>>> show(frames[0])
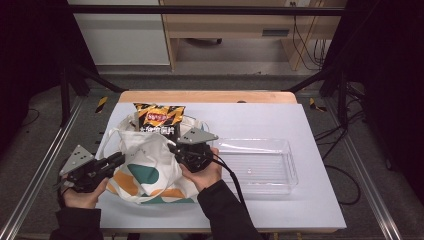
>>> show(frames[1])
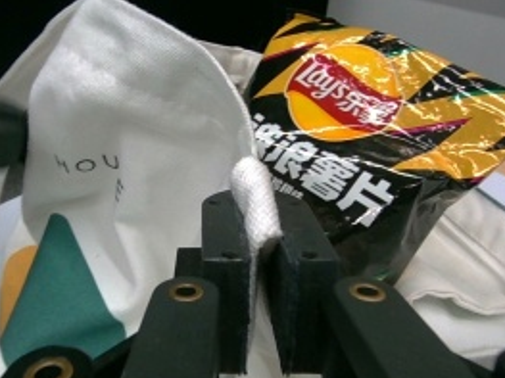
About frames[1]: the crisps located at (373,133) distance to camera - 208 millimeters
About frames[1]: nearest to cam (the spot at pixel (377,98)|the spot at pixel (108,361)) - The spot at pixel (108,361)
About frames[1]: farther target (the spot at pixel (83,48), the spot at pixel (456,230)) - The spot at pixel (456,230)
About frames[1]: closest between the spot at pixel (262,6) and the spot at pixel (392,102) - The spot at pixel (392,102)
